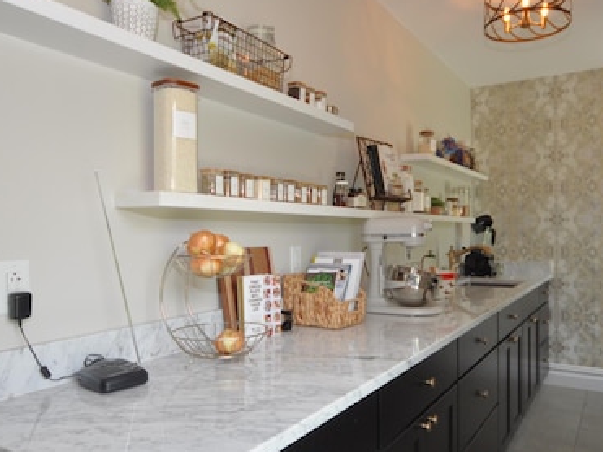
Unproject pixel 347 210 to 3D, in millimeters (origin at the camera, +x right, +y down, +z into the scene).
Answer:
(193, -62, 1962)

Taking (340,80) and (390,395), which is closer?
(390,395)

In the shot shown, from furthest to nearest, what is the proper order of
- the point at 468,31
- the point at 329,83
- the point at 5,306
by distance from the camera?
the point at 468,31 → the point at 329,83 → the point at 5,306

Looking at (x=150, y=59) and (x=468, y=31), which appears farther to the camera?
(x=468, y=31)

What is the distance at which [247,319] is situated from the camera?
1604 millimetres

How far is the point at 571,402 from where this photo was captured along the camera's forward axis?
3.42 metres

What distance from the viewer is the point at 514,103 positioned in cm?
408

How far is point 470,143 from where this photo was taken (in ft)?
14.0

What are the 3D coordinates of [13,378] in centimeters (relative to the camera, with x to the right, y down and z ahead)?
(-64, 34, 114)

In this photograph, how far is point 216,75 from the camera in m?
1.43

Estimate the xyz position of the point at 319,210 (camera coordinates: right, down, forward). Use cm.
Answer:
(7, -6, 182)

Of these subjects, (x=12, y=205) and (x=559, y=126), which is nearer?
(x=12, y=205)

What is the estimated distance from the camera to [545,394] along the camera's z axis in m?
3.61

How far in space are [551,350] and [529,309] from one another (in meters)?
1.14

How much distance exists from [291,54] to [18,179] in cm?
126

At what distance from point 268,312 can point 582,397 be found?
310cm

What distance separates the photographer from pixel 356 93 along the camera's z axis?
2559mm

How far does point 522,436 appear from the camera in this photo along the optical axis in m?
2.87

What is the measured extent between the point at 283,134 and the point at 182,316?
870 mm

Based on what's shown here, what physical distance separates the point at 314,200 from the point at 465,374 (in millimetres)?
914

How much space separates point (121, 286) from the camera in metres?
1.39

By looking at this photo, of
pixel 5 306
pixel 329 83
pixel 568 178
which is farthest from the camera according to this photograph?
pixel 568 178

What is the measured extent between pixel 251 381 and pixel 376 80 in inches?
81.6
